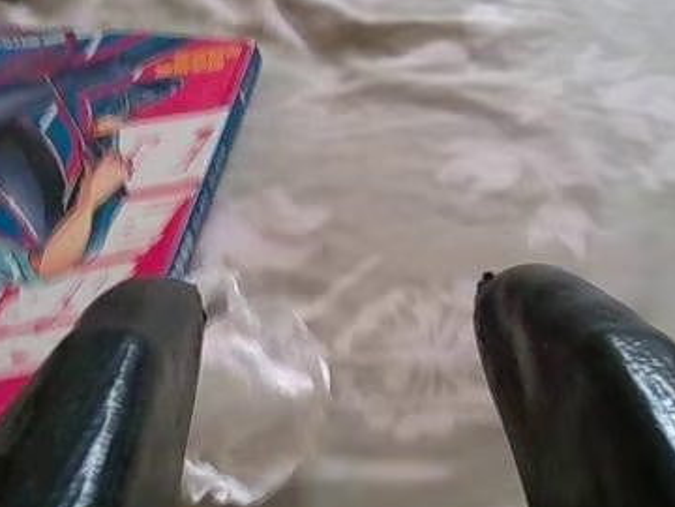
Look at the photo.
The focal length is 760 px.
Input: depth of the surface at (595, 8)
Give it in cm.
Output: 38.8cm
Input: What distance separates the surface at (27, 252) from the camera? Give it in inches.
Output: 9.7in
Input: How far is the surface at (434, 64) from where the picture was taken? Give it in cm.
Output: 34.9cm
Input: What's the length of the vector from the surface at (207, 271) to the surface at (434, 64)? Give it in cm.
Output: 16.0cm
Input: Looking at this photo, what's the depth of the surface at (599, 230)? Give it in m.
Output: 0.274m
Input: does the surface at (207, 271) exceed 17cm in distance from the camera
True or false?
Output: true
